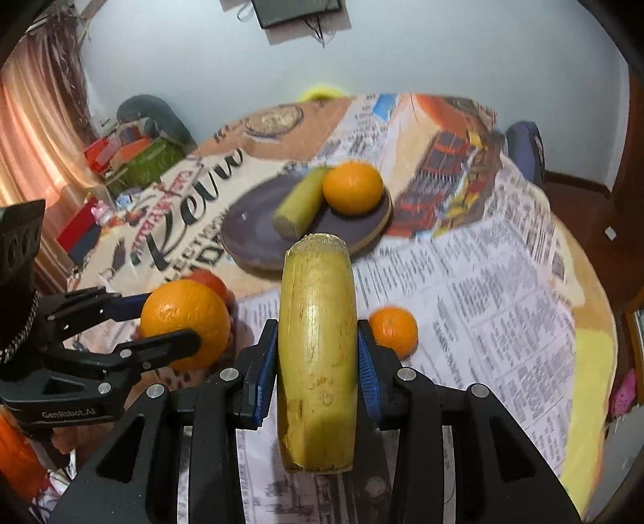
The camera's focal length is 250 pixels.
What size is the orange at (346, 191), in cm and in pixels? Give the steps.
Real span ≈ 6.3 cm
Endpoints: (326, 202), (380, 175)
Span in pixels = √((380 − 326)² + (202 − 175)²) = 60 px
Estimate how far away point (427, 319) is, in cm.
16.9
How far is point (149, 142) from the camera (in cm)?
115.5
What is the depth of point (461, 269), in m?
0.184
